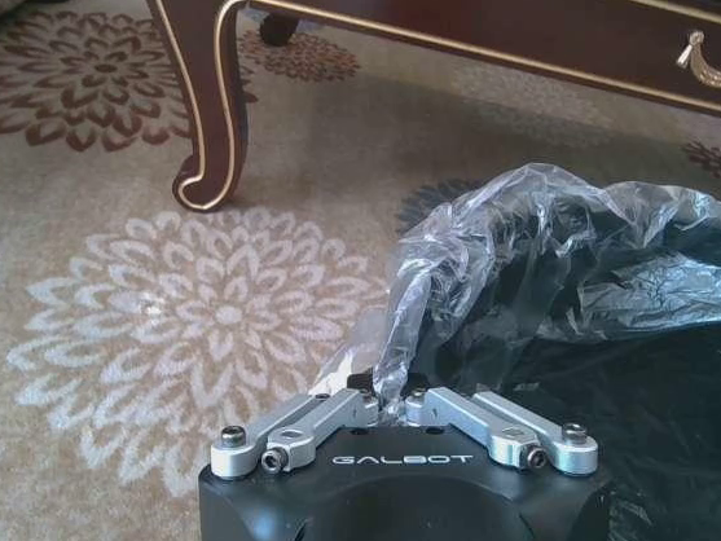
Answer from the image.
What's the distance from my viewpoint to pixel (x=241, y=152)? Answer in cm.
Roughly 69.4 centimeters.

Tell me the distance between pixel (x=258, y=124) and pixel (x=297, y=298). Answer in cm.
Roughly 43.7 centimeters.

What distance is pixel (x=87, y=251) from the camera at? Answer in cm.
Roughly 64.6 centimeters.

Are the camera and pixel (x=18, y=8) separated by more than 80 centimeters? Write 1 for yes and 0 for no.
1

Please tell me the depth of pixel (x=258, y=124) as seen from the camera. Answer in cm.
Roughly 95.5 centimeters.

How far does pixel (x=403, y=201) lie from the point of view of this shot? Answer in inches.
Roughly 34.7 inches.

